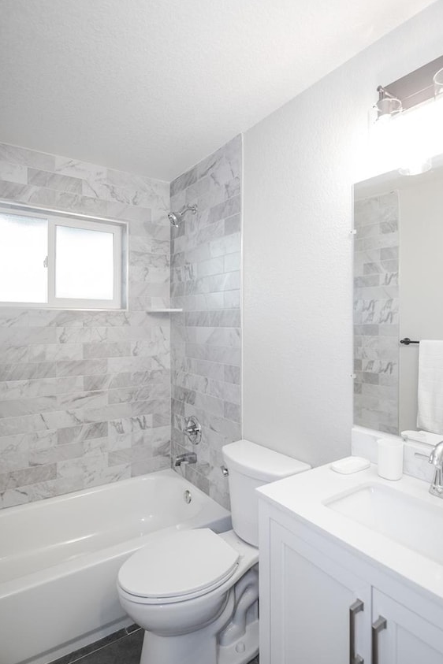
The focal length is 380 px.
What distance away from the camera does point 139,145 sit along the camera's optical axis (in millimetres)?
2230

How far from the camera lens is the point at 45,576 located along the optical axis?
5.49 feet

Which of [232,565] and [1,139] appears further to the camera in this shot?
[1,139]

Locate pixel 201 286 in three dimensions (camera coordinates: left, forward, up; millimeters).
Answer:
(133, 2488, 304)

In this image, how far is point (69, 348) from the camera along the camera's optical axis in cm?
244

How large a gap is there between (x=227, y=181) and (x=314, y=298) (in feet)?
3.31

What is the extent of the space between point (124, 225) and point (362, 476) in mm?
2219

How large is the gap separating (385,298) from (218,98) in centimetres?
122

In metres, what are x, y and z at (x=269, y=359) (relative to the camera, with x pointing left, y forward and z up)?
(-0.25, 1.95, -0.14)

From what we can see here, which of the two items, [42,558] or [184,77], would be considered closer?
[184,77]

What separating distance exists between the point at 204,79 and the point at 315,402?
1503 millimetres

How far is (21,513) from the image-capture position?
2245mm

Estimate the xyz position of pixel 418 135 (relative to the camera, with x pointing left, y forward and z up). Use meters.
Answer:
(-0.68, 1.29, 0.68)

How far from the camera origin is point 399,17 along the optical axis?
129cm

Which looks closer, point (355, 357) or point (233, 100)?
point (355, 357)

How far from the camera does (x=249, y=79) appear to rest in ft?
5.32

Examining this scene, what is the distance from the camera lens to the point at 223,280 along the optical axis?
89.5 inches

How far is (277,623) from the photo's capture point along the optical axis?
4.03 feet

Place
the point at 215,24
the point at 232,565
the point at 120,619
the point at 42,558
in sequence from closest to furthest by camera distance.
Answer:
the point at 215,24, the point at 232,565, the point at 120,619, the point at 42,558

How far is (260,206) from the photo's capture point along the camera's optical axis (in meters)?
1.99

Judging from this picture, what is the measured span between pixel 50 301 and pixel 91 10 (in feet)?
5.39

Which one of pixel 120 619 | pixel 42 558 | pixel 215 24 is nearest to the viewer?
pixel 215 24

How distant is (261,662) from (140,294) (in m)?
2.11
